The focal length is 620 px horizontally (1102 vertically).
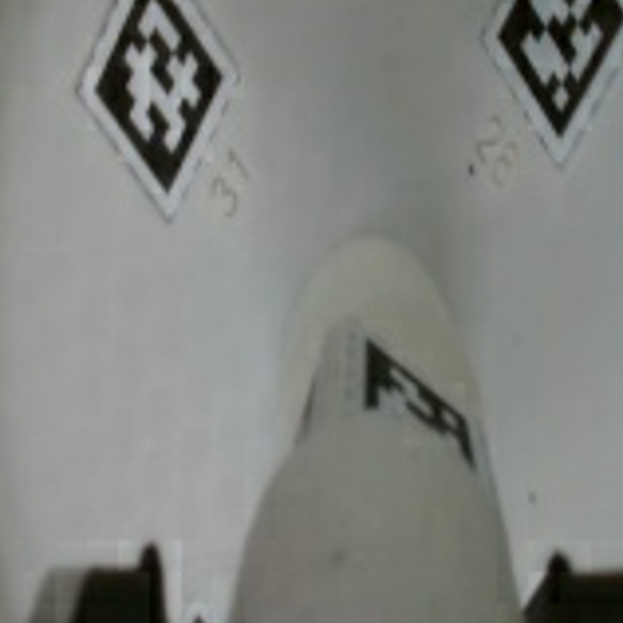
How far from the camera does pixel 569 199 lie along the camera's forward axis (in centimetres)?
14.1

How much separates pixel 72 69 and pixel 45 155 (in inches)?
0.50

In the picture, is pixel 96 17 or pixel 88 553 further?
pixel 88 553

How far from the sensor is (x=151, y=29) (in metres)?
0.134

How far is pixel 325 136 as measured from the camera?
0.453ft

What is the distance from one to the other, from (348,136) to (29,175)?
71 mm

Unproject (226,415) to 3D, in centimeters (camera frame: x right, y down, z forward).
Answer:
(-2.0, 1.4, 14.9)

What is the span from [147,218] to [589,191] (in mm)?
100

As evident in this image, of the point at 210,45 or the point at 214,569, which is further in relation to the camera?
the point at 214,569

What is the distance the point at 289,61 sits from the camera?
13.5 centimetres

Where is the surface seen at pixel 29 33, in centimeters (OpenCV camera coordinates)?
(-6.0, -3.3, 13.3)

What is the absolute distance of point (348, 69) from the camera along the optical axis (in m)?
0.136

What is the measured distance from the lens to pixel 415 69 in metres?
0.136

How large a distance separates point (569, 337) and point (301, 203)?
65 mm

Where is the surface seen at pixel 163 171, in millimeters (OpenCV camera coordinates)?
(-33, -18, 139)

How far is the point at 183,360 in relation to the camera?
14.6 cm

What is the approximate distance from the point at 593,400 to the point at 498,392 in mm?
22

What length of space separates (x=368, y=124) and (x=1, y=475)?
9.8 centimetres

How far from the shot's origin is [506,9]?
0.440 ft

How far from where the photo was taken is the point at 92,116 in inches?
5.38
